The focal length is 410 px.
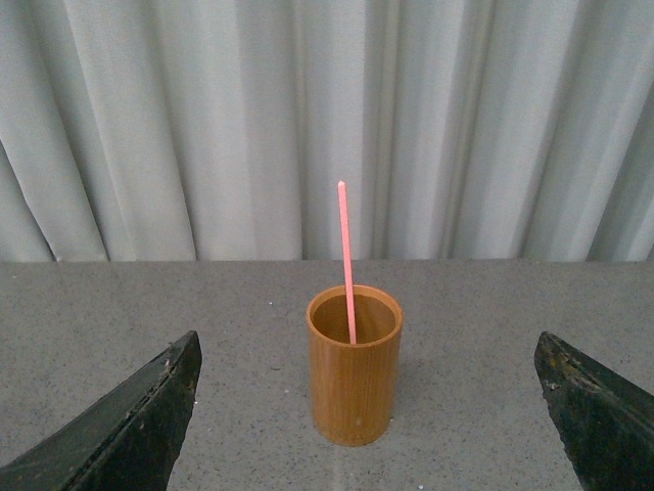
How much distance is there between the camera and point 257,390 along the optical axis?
0.44 metres

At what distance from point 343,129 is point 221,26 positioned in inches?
7.87

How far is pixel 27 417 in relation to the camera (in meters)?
0.41

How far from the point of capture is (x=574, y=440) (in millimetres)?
86

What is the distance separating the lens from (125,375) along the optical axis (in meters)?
0.46

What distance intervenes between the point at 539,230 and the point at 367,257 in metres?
0.30

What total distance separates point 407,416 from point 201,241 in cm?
43.1

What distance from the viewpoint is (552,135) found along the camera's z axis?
22.77 inches

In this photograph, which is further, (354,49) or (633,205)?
(633,205)

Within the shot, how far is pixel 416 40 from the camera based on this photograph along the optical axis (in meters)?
0.54

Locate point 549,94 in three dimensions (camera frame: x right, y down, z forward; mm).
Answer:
(298, -210, 542)

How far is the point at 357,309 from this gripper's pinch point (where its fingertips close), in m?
0.29

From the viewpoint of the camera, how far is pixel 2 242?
65.6 centimetres

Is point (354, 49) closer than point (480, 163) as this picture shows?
Yes

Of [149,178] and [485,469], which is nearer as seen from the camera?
[485,469]

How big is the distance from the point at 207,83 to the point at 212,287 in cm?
28.5

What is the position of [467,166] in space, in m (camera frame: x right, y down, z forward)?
(0.223, -0.135, 0.647)

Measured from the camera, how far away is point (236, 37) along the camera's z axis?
0.48m

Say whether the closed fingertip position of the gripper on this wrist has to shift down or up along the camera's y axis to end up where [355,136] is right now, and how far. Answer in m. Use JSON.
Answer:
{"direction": "up", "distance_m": 0.182}

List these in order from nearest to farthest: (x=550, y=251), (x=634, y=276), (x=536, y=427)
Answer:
(x=536, y=427)
(x=634, y=276)
(x=550, y=251)

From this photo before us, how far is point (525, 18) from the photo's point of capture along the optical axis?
1.702 feet

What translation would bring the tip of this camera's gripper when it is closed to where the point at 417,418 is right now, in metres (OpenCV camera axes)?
(0.083, 0.147, 0.309)

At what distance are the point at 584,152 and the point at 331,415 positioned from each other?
53.5 centimetres

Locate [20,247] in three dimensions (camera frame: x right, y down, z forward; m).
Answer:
(-0.501, -0.006, 0.658)

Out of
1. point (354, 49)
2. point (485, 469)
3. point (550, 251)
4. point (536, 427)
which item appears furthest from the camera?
point (550, 251)

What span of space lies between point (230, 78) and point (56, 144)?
267mm

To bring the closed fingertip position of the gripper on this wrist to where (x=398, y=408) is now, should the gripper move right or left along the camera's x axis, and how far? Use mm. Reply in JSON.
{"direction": "right", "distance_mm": 65}
